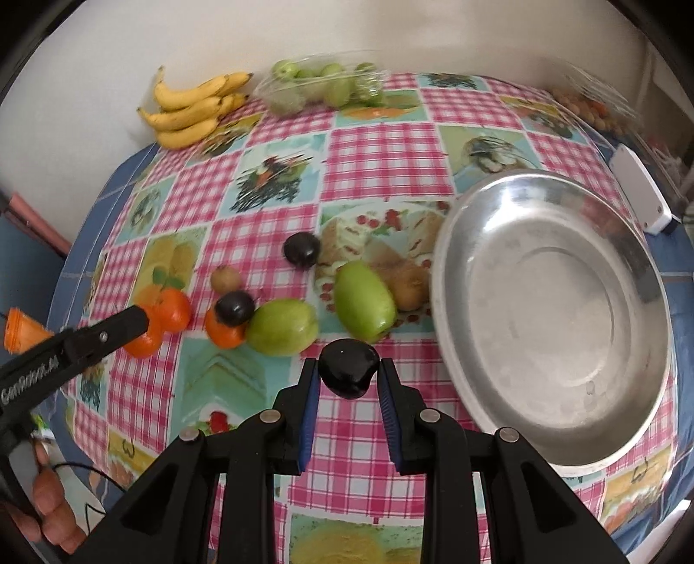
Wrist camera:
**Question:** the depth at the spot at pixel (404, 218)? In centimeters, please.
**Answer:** 21.1 centimeters

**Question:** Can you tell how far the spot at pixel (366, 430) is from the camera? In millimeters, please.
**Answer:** 156 millimeters

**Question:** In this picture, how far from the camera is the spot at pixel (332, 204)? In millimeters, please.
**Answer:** 231 millimeters

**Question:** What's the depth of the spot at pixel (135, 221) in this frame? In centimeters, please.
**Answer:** 31.9 centimeters

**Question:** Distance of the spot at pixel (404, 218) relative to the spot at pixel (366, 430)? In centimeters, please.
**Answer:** 16.4 centimeters

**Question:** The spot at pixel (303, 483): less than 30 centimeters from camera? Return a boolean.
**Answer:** true

